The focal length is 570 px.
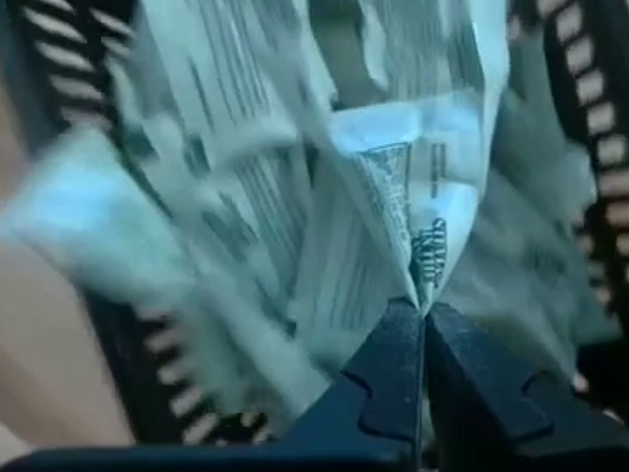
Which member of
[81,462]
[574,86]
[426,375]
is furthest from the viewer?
[574,86]

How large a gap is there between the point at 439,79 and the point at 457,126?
0.011 m

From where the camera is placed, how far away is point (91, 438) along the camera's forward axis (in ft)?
0.567

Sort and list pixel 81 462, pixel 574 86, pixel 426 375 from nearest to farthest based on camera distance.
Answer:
pixel 81 462, pixel 426 375, pixel 574 86

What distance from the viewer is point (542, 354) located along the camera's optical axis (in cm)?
11.5

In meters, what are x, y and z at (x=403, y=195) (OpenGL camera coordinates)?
(0.017, 0.008, -0.107)

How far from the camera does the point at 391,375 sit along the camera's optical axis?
7.5 centimetres

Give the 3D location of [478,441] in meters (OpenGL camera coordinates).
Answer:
(0.020, -0.025, -0.069)

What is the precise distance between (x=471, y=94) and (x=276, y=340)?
0.205ft

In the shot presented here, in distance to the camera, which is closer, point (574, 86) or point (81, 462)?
point (81, 462)

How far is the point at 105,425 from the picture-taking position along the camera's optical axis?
172mm

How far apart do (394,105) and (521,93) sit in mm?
28

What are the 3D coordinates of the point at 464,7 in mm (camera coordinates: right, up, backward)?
(30, 45, -108)

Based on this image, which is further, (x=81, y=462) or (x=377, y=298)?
(x=377, y=298)

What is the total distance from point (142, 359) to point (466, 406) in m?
0.062

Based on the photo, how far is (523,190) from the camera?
0.114 meters

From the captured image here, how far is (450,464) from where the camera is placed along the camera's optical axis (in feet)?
0.274

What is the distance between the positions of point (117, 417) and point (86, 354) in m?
0.020

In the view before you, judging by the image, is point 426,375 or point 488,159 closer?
point 426,375

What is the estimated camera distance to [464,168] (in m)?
0.108

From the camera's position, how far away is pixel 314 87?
111mm

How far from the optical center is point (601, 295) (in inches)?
4.54
